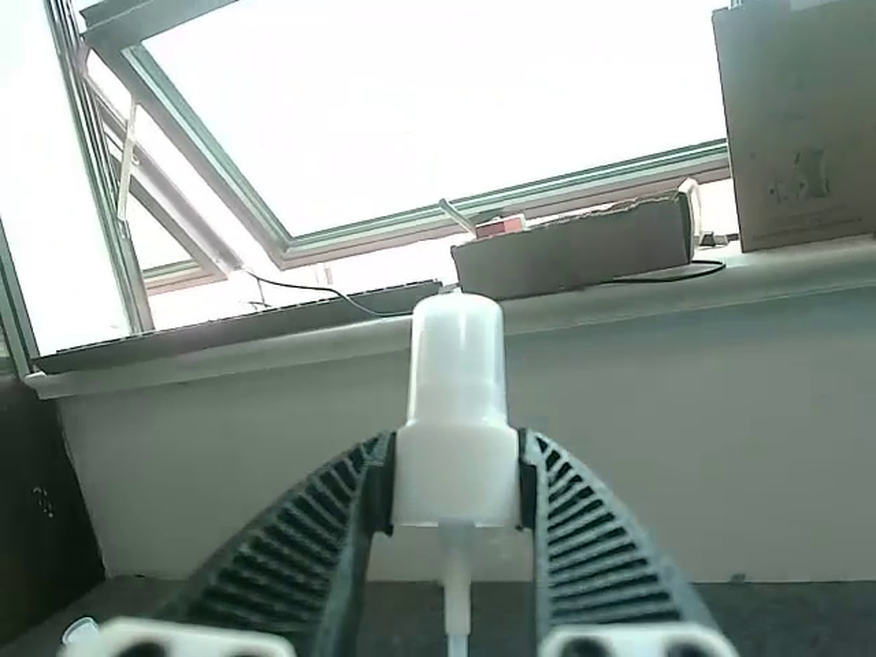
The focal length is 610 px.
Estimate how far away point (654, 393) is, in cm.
49.7
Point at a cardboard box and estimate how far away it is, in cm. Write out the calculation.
Position in the image: (639, 236)
Endpoints: (460, 285), (699, 219)
Span in pixels = √((699 − 460)² + (285 − 219)²) = 248 px
True span ≈ 18.3 cm
Distance = focal length × true span ÷ span in pixels = 610 × 18.3 ÷ 248 = 45.0 cm
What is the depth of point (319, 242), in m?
1.001
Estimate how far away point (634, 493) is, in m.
0.521
